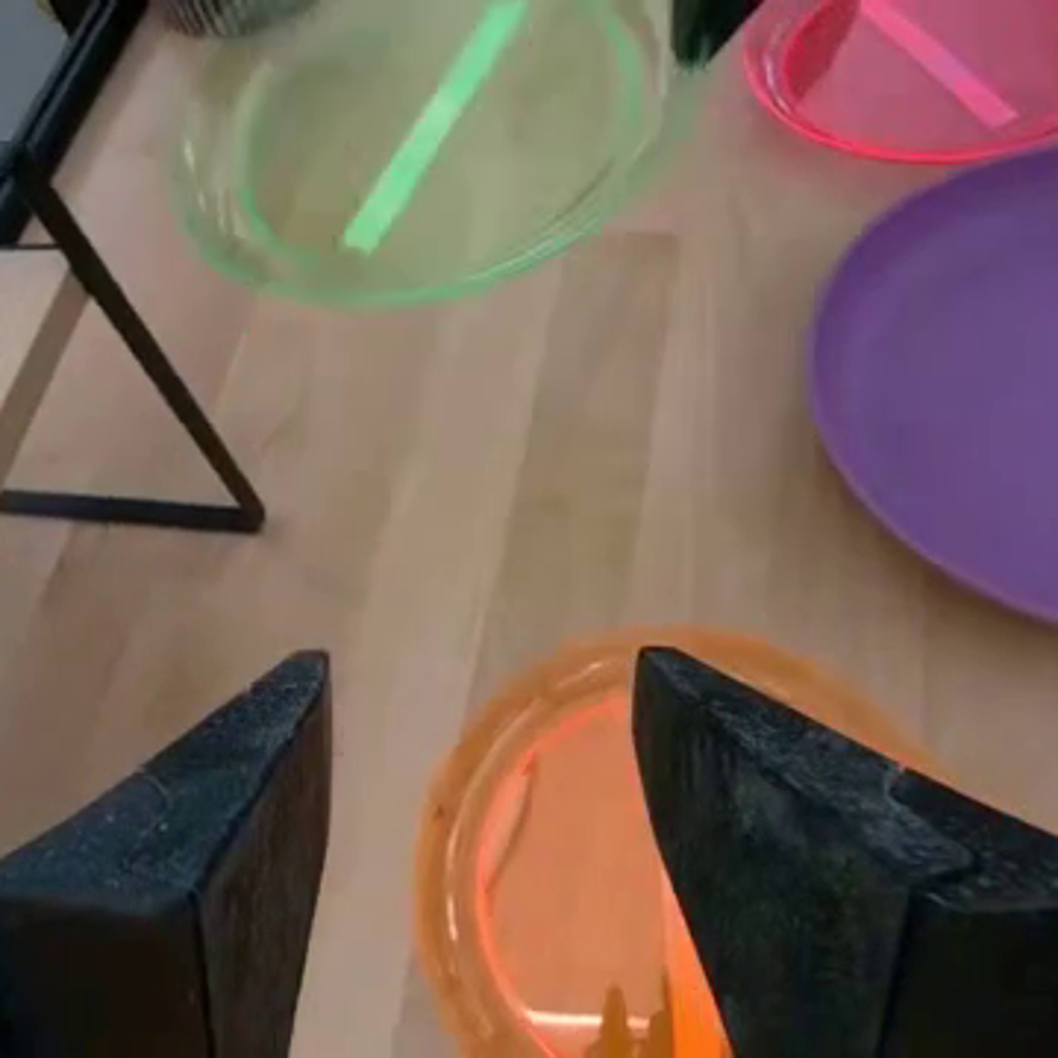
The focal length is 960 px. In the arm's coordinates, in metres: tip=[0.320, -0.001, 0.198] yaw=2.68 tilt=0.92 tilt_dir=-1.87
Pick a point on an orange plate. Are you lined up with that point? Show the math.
Orange plate: pixel (556, 956)
Spot straight below the gripper: (586, 960)
Error right in the image ≈ -0.008 m
Error up in the image ≈ 0.001 m
Image right, in the arm's axes = (cos(yaw), sin(yaw)) = (cos(2.68), sin(2.68)) = (-0.895, 0.445)
Image up, in the arm's axes = (-sin(yaw), cos(yaw)) = (-0.445, -0.895)
Move = error right × image right + error up × image up = -0.008 × (-0.895, 0.445) + 0.001 × (-0.445, -0.895) = (0.007, -0.004) m
New position = tip + move = (0.320, -0.001) + (0.007, -0.004) = (0.327, -0.005) m
Distance to move = √(0.007² + (-0.004)²) = 0.008 m
Lined up (within 0.02 m)? 0.008 < 0.02, so yes
